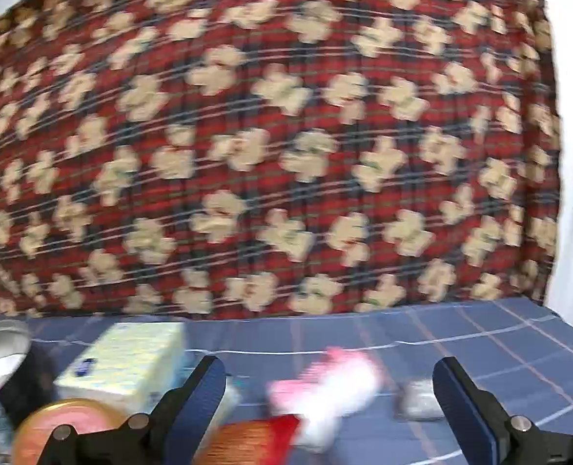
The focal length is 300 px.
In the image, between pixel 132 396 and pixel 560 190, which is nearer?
pixel 132 396

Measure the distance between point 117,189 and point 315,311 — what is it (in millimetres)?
353

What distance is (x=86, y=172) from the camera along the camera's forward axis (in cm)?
37.4

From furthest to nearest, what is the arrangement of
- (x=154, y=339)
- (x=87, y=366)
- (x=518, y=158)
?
(x=518, y=158) → (x=154, y=339) → (x=87, y=366)

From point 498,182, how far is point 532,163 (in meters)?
0.092

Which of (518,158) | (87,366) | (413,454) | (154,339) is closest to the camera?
(413,454)

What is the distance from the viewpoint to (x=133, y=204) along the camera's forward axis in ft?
1.288

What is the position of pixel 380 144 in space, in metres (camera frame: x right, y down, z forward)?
(0.134, -0.134, 0.415)

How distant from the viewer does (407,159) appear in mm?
417

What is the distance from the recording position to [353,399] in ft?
0.669

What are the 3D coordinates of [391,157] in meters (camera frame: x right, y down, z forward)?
(0.151, -0.115, 0.418)

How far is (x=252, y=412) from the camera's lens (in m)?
0.232

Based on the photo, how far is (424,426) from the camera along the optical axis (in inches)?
7.51

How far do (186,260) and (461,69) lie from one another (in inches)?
20.97

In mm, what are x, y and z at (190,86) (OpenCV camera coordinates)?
(-137, -205, 367)

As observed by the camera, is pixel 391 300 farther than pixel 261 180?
Yes

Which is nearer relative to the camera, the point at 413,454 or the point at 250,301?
the point at 413,454

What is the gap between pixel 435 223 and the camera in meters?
0.429

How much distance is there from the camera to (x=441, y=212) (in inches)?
16.75

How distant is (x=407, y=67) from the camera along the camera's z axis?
0.395 meters

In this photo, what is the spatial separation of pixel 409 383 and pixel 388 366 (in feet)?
0.207

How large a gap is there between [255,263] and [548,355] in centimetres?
43.2
